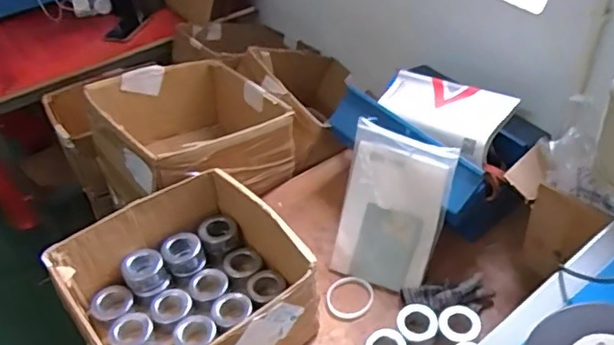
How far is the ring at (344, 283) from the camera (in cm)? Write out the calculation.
Opposite edges: (325, 299), (374, 299)
Real size ≈ 8.9 cm
Size in pixels = 374 - 325 = 49 px
Focal length ≈ 560 px
Depth = focal length × real size / size in pixels = 560 × 8.9 / 49 = 101.7 cm
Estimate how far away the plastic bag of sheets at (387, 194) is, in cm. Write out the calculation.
Opposite edges: (409, 138), (372, 284)
Real size ≈ 27.2 cm
Size in pixels = √((409 - 372)² + (284 - 138)²) = 151 px
Depth = focal length × real size / size in pixels = 560 × 27.2 / 151 = 100.9 cm
